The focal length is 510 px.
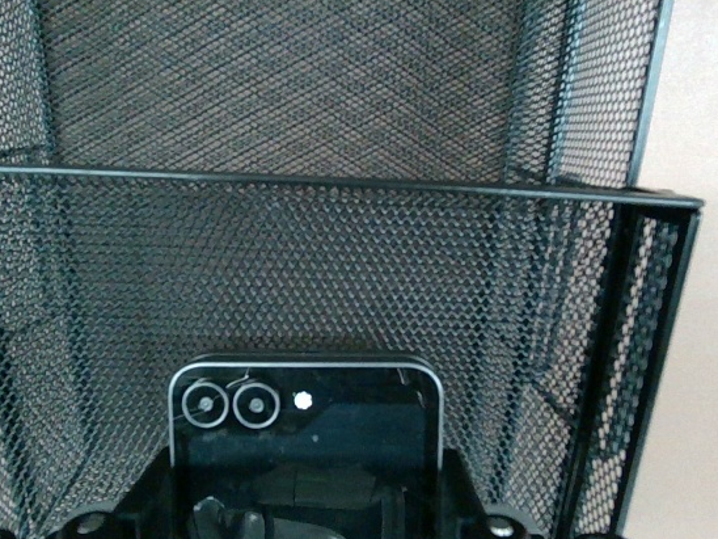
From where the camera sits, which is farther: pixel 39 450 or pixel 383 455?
pixel 39 450

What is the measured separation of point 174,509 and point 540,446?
14.1 centimetres

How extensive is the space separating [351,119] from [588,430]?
180 millimetres

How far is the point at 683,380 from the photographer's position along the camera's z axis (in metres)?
0.31

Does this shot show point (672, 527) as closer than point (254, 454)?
No

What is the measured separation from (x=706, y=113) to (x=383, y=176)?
0.565ft

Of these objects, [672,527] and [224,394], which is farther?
[672,527]

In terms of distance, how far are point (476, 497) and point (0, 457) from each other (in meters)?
0.22

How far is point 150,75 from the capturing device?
0.826 ft

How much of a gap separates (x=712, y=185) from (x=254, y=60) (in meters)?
0.25

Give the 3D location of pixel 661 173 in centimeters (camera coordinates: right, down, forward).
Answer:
(16.3, -5.2, 27.7)

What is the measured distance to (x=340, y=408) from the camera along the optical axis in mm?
141

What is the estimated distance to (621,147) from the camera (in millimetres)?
158

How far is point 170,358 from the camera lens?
0.936 ft

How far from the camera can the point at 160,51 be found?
0.817ft

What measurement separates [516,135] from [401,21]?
81mm

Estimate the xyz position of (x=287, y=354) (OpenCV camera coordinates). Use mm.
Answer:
(-21, 25, 145)

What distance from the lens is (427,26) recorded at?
0.826 ft

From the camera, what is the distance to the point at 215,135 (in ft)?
0.86

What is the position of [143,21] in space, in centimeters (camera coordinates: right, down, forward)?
(-10.5, -12.0, 24.5)

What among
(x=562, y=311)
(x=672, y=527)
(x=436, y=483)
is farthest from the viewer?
(x=672, y=527)

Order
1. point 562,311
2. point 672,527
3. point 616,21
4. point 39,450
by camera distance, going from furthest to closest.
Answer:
point 672,527, point 39,450, point 562,311, point 616,21

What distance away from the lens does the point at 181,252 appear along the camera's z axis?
0.27m
